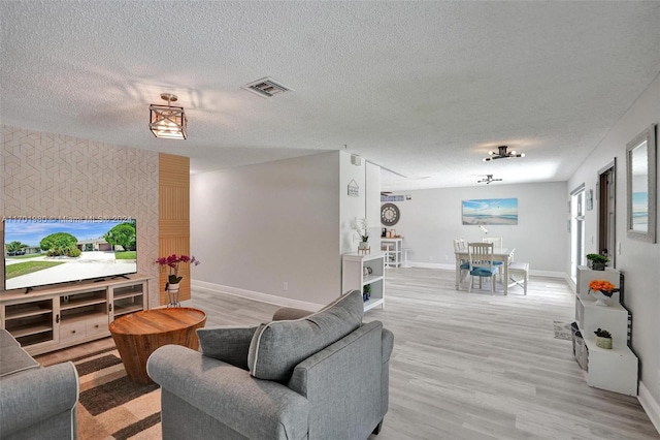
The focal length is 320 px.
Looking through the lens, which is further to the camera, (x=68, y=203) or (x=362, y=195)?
(x=362, y=195)

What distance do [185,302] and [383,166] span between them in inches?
165

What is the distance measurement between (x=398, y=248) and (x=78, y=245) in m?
8.19

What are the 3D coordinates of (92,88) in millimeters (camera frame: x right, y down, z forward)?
(-1845, -1021, 2477)

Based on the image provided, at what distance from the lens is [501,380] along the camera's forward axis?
2789 mm

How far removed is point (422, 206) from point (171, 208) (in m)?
7.38

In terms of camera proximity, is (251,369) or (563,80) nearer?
(251,369)

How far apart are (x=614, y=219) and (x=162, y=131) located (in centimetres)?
470

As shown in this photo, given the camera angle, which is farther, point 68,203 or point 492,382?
point 68,203

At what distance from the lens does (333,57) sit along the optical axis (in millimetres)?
2041

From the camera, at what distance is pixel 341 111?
3027 mm

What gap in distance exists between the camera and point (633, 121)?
9.20 feet

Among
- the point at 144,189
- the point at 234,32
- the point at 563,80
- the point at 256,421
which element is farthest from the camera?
the point at 144,189

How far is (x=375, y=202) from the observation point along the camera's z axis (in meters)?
5.87

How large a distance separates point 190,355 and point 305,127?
8.50 ft

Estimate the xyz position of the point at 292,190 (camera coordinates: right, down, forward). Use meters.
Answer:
(-0.62, -0.48, 5.22)

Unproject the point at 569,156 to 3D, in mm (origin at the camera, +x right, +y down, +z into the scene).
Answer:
(3779, -1000, 5027)

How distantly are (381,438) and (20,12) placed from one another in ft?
10.1

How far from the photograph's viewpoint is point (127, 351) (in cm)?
263

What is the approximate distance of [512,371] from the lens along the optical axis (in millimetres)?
2969

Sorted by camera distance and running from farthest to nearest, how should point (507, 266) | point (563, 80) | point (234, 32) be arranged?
1. point (507, 266)
2. point (563, 80)
3. point (234, 32)

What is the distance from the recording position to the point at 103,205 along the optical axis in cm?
420

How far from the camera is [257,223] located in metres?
5.66
